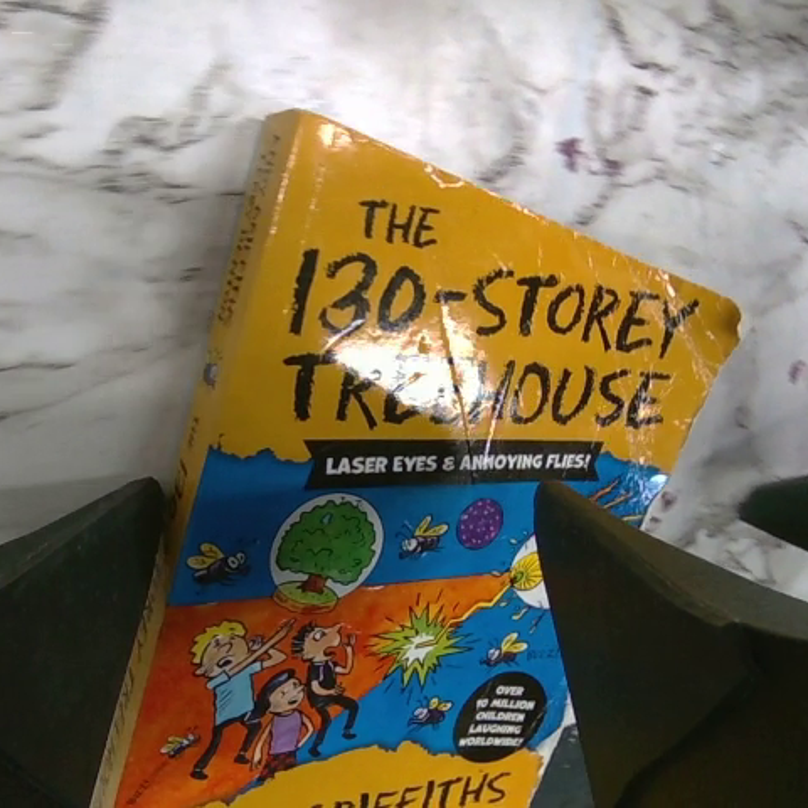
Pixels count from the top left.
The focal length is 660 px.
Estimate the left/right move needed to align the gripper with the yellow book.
Right: 1.9 centimetres.
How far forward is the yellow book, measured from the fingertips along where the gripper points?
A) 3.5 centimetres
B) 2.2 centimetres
B) 2.2 centimetres
